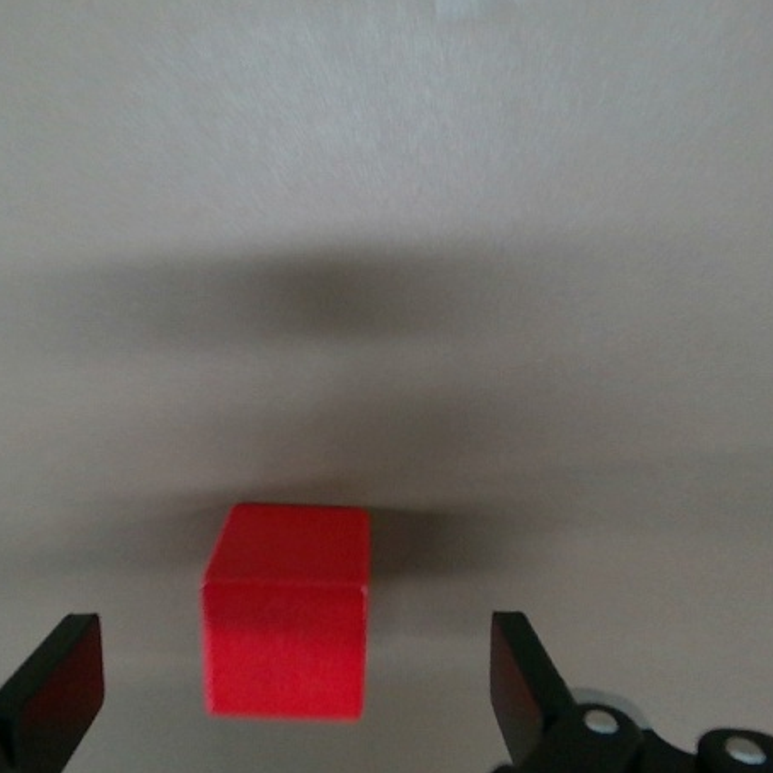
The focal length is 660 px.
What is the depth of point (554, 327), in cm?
21.5
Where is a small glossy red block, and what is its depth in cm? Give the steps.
Pixel: (286, 576)
Edges: (280, 717), (288, 506)
Size in the image = √((288 − 280)² + (717 − 506)²) = 211 px
True size ≈ 6.6 cm
Depth = focal length × true size / size in the image = 660 × 6.6 / 211 = 20.6 cm
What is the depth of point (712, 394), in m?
0.22
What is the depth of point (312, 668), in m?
0.20
